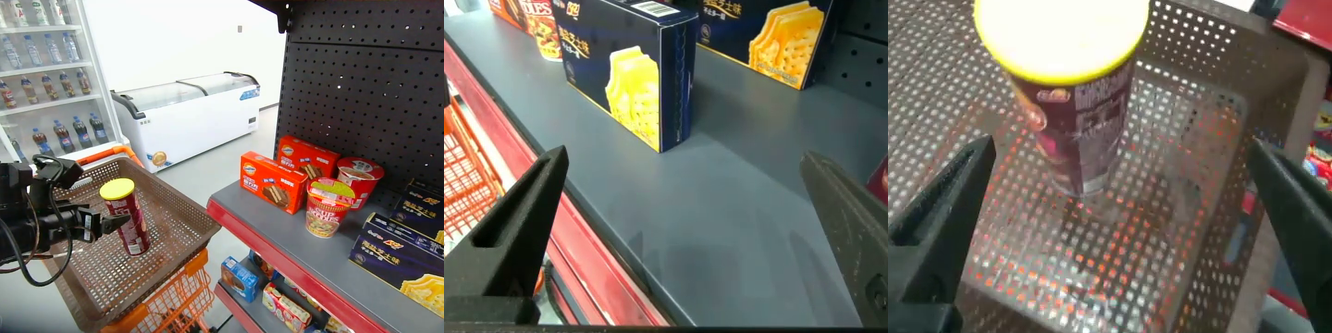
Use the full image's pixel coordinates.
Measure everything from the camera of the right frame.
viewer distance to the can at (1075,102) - 146 millimeters
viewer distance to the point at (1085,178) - 257 millimeters
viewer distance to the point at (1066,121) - 162 millimeters
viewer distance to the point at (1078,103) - 148 millimeters
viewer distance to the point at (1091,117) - 163 millimeters
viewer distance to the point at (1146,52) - 351 millimeters
